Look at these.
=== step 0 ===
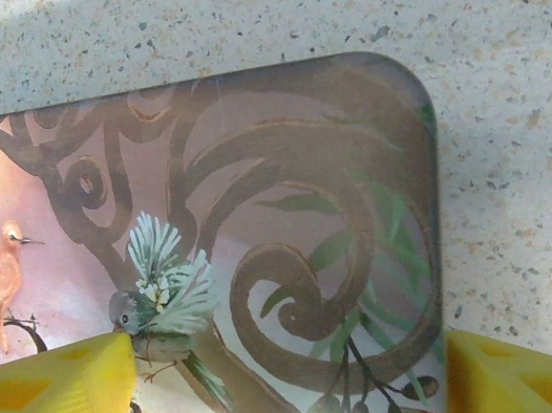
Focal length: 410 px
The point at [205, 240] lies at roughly 8.6 cm from the camera.
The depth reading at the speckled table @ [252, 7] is 16.6 cm.
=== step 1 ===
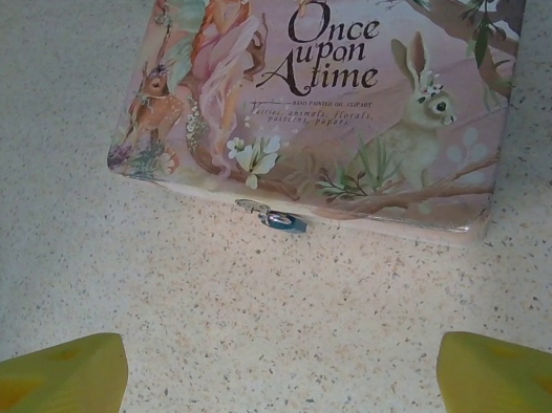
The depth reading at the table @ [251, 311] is 31.1 cm.
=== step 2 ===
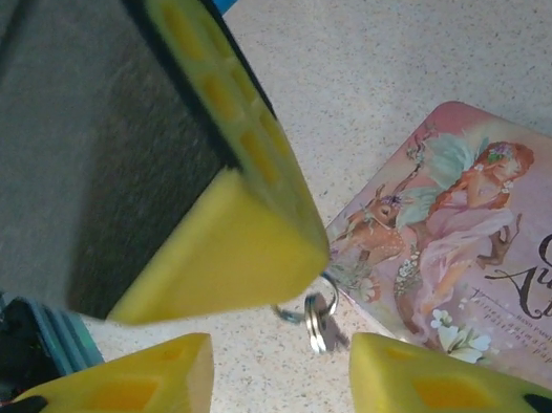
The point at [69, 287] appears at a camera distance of 6.5 cm.
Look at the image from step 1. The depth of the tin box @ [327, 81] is 22.5 cm.
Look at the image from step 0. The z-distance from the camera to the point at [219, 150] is 8.4 cm.
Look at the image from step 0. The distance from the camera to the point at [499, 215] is 13.9 cm.
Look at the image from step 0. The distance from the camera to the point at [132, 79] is 19.3 cm.
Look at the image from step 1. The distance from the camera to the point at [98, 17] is 48.0 cm.
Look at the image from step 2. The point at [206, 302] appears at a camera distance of 7.1 cm.
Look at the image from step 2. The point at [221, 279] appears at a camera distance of 6.8 cm.
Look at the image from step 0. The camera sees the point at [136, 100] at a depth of 8.9 cm.
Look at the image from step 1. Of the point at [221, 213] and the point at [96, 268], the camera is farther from the point at [96, 268].
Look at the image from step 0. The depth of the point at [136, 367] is 9.5 cm.
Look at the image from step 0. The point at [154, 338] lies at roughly 9.2 cm from the camera.
